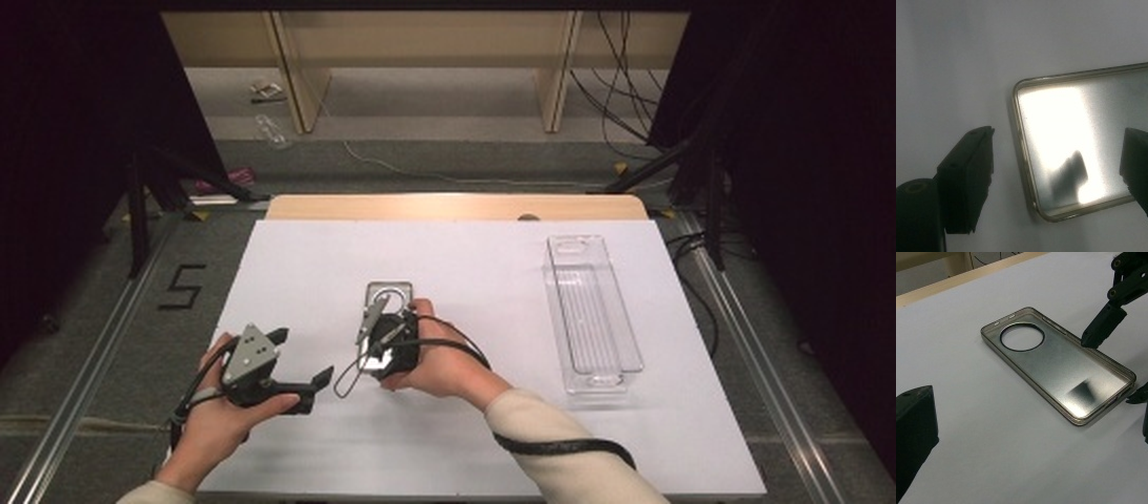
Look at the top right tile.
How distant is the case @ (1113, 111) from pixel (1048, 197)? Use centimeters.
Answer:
About 6.7 centimeters
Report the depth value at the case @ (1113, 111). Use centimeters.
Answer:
About 14.2 centimeters
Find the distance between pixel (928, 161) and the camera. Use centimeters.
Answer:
About 12.5 centimeters
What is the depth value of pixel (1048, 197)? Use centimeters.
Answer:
About 12.7 centimeters
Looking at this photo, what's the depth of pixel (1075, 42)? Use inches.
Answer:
About 5.9 inches
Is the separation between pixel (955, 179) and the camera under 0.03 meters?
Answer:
Nope
